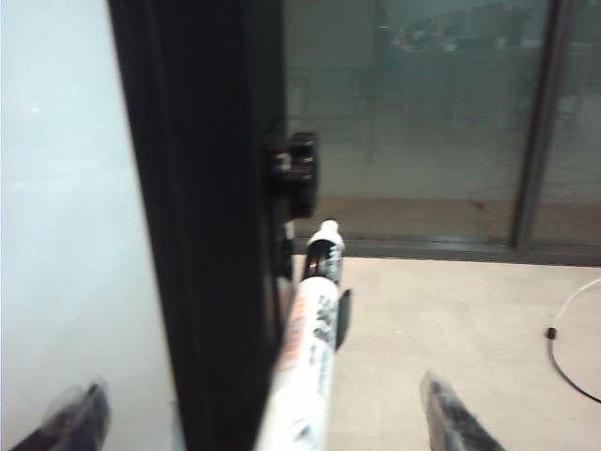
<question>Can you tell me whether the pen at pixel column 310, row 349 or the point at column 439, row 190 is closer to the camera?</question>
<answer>The pen at pixel column 310, row 349.</answer>
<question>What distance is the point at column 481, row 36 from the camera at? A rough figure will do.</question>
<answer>1.5 metres.</answer>
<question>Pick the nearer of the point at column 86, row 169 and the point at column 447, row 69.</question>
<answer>The point at column 86, row 169.</answer>
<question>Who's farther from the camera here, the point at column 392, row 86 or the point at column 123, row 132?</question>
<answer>The point at column 392, row 86.</answer>
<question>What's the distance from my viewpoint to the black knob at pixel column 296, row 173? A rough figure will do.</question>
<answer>0.1 metres.</answer>
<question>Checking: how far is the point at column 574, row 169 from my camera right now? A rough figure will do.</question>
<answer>1.7 metres.</answer>
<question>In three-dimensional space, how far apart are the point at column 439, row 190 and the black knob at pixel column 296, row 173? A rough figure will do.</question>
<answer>1.8 metres.</answer>
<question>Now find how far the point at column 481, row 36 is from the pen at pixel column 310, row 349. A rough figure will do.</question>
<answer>1.7 metres.</answer>
